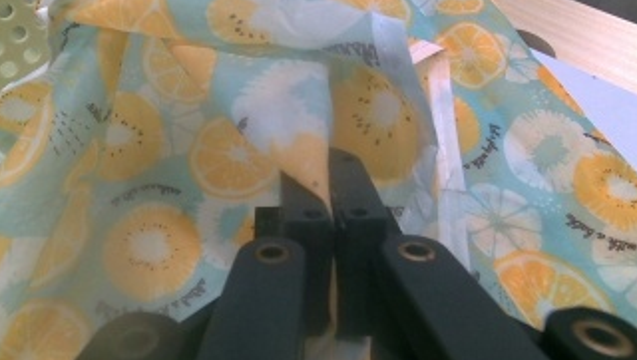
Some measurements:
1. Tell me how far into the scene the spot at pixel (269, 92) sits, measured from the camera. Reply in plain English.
I'd say 11.1 centimeters.
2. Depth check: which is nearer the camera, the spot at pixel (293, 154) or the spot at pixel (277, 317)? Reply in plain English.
The spot at pixel (277, 317) is nearer.
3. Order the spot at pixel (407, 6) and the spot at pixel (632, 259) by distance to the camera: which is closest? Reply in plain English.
That would be the spot at pixel (632, 259).
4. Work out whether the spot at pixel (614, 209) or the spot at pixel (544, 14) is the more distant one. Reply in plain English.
My answer is the spot at pixel (544, 14).
